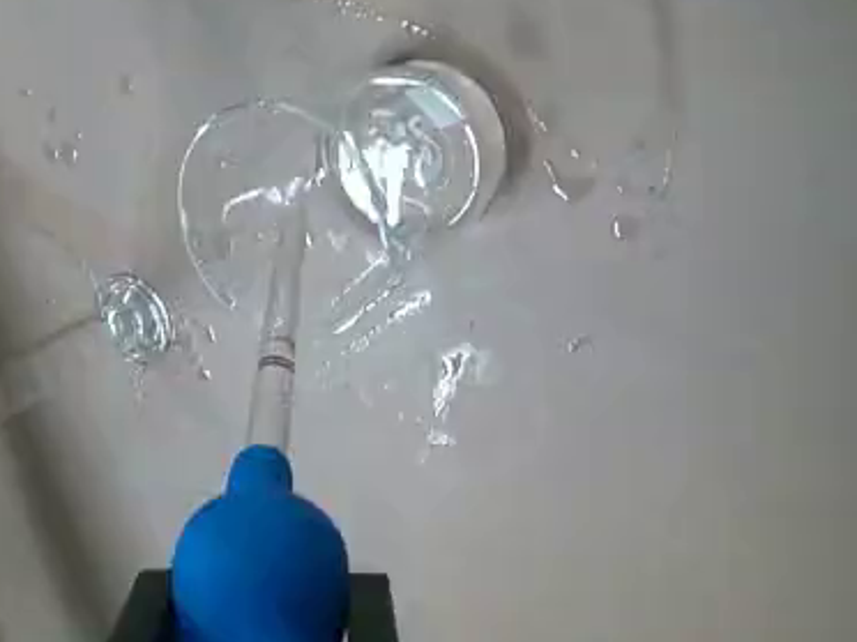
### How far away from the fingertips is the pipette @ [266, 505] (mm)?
24 millimeters

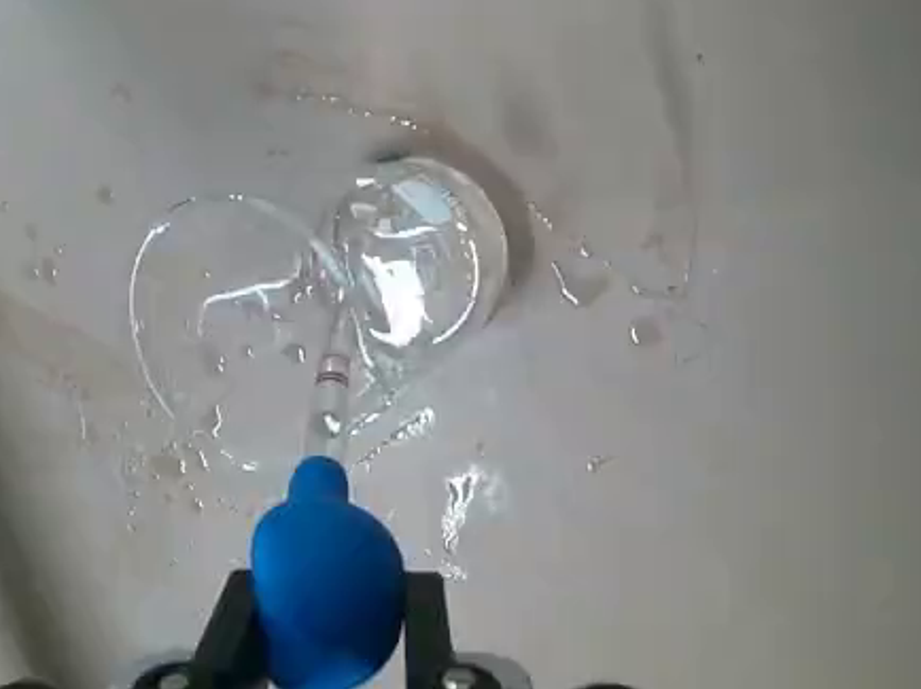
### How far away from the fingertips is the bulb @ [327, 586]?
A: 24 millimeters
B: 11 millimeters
A

